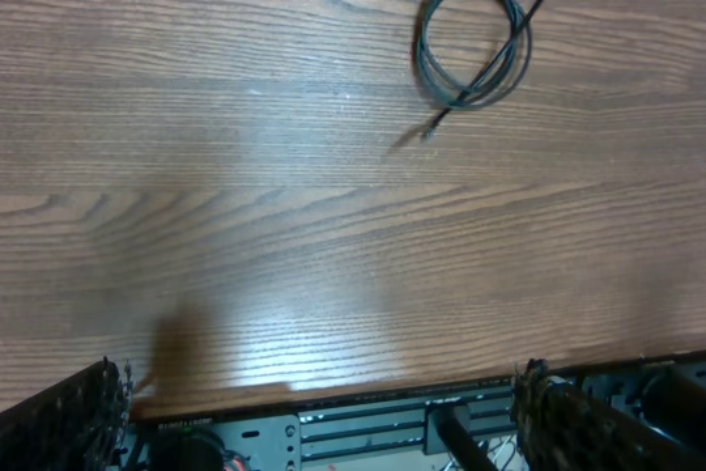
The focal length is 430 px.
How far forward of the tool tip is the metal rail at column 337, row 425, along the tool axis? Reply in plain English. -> The forward distance from the fingertips along the gripper's pointing direction to the metal rail at column 337, row 425 is 21.2 centimetres.
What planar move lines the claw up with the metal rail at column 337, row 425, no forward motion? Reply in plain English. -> In its own frame, the gripper should go toward the metal rail at column 337, row 425 by 1.2 centimetres to the right and 26.7 centimetres down.
